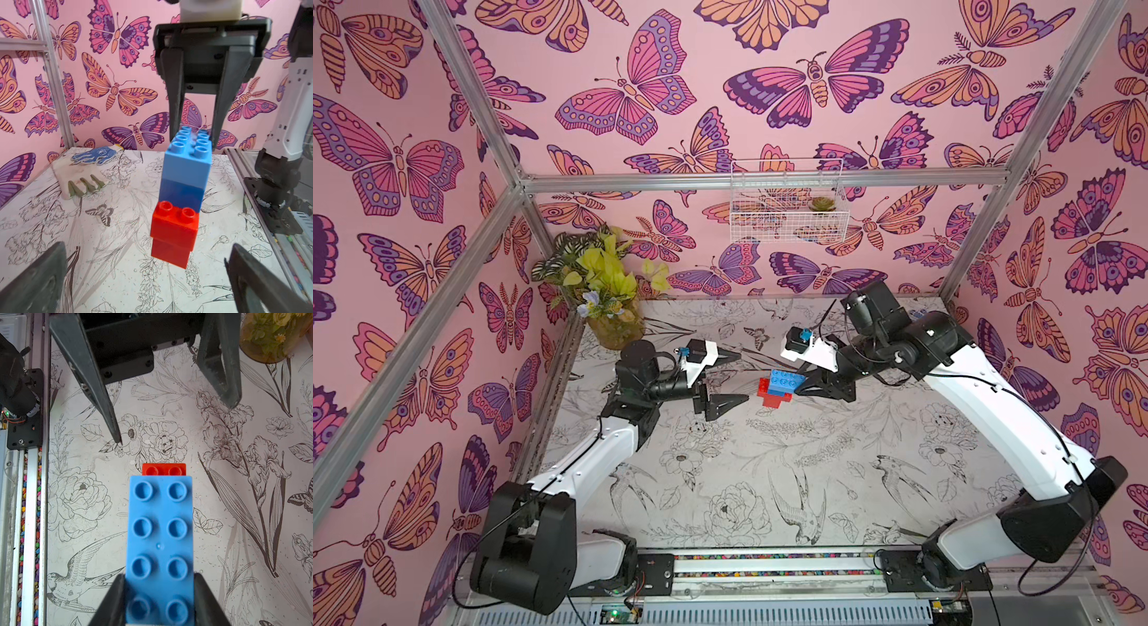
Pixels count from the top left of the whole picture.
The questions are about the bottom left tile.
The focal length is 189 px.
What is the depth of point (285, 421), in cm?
45.1
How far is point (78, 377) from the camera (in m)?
0.135
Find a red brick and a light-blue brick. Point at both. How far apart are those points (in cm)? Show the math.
Red brick: pixel (164, 469), depth ≈ 12.9 cm
Light-blue brick: pixel (160, 545), depth ≈ 8.7 cm
Offset in the image plane ≈ 3.4 cm
Depth offset = 12.9 - 8.7 = 4.2 cm
Distance = √(offset in the image plane² + depth offset²) = √(3.4² + 4.2²) = 5.4 cm
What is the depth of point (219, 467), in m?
0.417
